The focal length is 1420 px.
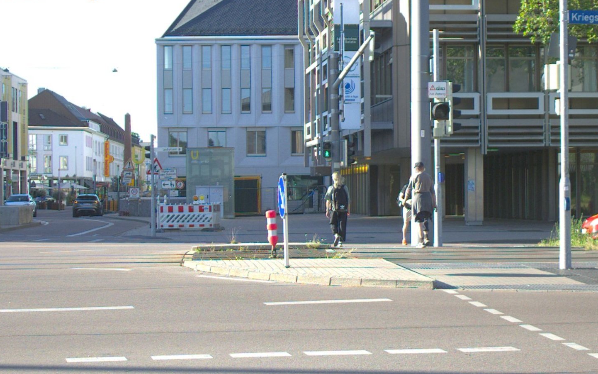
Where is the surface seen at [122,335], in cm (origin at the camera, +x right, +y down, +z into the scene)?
(-168, 140, 1352)

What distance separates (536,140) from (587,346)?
43.6 metres

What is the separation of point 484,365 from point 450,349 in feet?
3.26

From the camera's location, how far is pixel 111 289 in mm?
17957

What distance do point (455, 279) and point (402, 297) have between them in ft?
7.81

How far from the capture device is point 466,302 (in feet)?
53.2

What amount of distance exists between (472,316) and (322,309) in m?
1.66

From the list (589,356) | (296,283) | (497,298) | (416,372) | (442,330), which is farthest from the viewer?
(296,283)

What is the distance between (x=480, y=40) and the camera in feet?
183

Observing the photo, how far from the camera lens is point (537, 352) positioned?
40.3 ft

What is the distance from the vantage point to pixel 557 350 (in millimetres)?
12486

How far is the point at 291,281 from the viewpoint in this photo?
751 inches

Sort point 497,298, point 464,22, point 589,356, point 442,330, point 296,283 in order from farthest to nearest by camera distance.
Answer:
1. point 464,22
2. point 296,283
3. point 497,298
4. point 442,330
5. point 589,356

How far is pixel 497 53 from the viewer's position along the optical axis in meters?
54.8

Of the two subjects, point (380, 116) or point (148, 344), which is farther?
point (380, 116)

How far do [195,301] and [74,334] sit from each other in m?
3.03

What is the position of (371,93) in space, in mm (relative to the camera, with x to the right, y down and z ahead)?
(2859, -3649, 56120)

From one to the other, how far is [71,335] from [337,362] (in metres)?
3.03

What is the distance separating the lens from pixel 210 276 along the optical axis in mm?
19704

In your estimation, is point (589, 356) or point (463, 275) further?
point (463, 275)

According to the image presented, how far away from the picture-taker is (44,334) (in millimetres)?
13495

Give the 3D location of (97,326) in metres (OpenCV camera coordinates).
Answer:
(-2.00, 1.37, 14.09)

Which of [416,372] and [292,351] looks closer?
[416,372]
